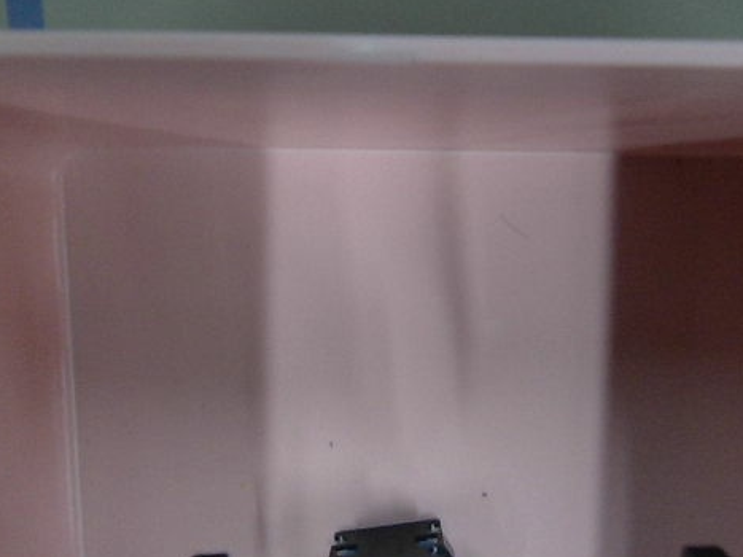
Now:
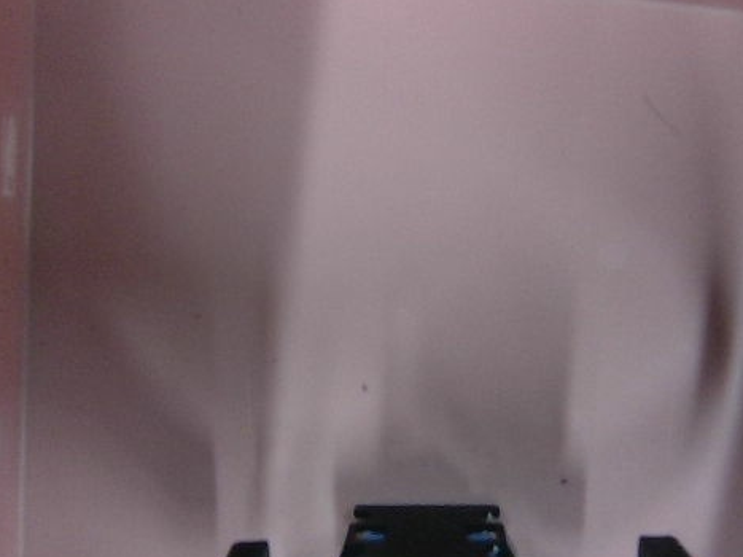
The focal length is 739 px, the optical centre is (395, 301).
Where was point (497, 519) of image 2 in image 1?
[438, 528]
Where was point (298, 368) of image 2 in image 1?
[280, 435]
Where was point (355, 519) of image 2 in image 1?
[335, 542]
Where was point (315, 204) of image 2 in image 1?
[279, 316]
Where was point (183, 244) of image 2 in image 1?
[187, 356]
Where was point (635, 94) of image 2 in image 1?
[495, 216]
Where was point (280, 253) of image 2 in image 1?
[258, 354]
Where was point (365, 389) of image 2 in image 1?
[331, 445]
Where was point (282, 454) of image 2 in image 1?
[276, 500]
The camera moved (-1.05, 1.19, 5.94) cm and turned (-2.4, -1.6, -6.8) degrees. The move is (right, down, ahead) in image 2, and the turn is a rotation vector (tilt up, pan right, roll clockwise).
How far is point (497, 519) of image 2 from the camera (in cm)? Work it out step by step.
Match in image 1: (438, 528)
Lens distortion: small
Without the rotation = (438, 528) rotated by (2.4, 1.6, 6.8) degrees = (433, 500)
Disparity in x = 433 − 497 = -64 px
Pixels from centre = 433 − 395 = 38 px
Depth = (focal length × move right − pixels from centre × move ahead) ÷ disparity = (739 × (-1.05) − 38 × 5.94) ÷ (-64) = (-775.95 − 225.72) ÷ (-64) = -1001.67 ÷ (-64) = 15.7 cm
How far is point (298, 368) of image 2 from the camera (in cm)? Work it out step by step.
Match in image 1: (280, 435)
Lens distortion: small
Without the rotation = (280, 435) rotated by (2.4, 1.6, 6.8) degrees = (289, 390)
Disparity in y = 390 − 368 = 22 px
Pixels from centre = 390 − 301 = 89 px
Depth = (focal length × move down − pixels from centre × move ahead) ÷ disparity = (739 × 1.19 − 89 × 5.94) ÷ 22 = (879.41 − 528.66) ÷ 22 = 350.75 ÷ 22 = 15.9 cm
